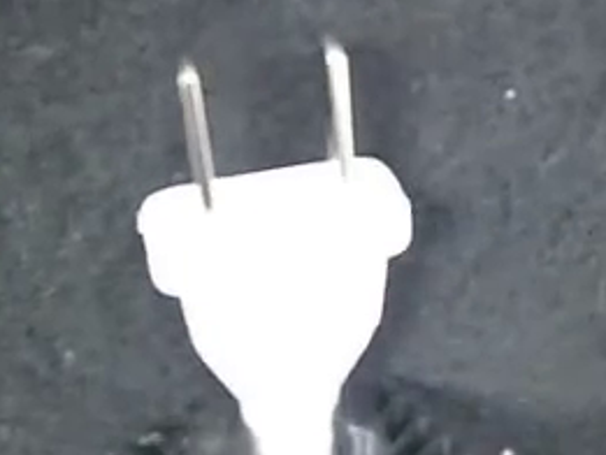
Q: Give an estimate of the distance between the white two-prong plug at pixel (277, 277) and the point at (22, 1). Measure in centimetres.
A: 3.6
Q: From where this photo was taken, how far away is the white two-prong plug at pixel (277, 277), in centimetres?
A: 10.5
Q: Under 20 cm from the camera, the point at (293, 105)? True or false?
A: True.
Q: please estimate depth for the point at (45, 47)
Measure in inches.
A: 4.1
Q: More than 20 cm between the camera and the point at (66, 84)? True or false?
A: False.
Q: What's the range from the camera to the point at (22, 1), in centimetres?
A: 10.3
